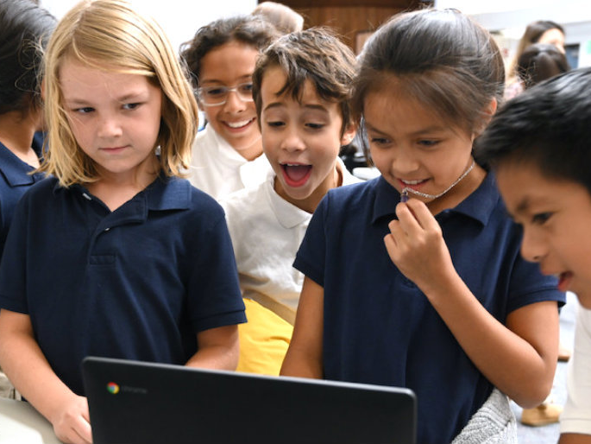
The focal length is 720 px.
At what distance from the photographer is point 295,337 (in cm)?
119

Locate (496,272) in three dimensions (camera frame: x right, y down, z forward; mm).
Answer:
(302, 76, 1079)

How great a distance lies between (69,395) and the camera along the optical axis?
107cm

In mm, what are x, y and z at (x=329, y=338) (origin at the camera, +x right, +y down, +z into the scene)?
(54, 187, 1154)

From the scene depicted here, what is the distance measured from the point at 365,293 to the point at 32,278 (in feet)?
1.78

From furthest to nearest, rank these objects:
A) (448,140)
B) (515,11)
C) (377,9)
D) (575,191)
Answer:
1. (377,9)
2. (515,11)
3. (448,140)
4. (575,191)

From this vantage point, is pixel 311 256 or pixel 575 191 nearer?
pixel 575 191

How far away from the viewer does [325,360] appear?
1156 mm

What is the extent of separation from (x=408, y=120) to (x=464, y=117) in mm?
88

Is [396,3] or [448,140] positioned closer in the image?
[448,140]

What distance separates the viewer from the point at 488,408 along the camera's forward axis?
106 cm

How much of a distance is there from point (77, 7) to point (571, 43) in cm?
441

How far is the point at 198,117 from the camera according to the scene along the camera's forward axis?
1308 millimetres

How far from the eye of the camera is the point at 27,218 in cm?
119

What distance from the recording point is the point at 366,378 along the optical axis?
110cm

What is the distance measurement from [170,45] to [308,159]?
0.34 meters

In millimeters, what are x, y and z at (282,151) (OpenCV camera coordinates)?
(-25, -137, 1394)

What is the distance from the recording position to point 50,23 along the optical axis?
4.90 feet

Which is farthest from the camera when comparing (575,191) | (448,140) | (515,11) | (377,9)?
(377,9)

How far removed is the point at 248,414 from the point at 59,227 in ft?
1.97

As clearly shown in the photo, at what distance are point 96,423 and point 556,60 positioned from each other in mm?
2695

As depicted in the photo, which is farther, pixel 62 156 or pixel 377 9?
pixel 377 9

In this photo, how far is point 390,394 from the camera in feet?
2.22
